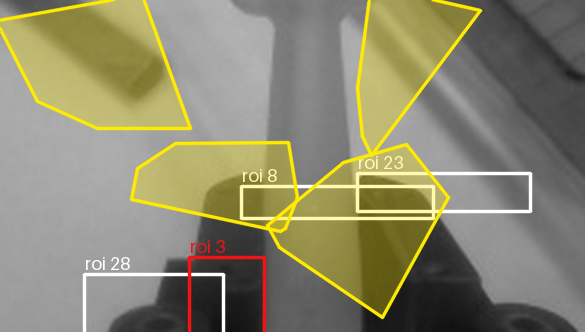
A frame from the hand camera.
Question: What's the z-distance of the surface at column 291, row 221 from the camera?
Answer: Roughly 8.0 cm

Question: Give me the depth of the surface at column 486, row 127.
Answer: Roughly 19.4 cm

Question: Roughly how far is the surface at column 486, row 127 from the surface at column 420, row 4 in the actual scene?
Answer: Roughly 4.8 cm

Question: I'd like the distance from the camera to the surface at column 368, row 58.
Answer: Roughly 20.5 cm

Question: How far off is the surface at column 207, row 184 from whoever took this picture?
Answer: Roughly 19.2 cm

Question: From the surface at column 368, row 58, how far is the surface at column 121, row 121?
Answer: Roughly 8.3 cm

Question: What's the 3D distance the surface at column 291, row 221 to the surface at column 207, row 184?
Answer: Roughly 11.5 cm

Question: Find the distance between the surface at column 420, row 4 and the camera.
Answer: Roughly 21.1 cm

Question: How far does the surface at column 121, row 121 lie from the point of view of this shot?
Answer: Roughly 20.2 cm

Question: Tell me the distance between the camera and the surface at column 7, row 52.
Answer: Roughly 21.4 cm

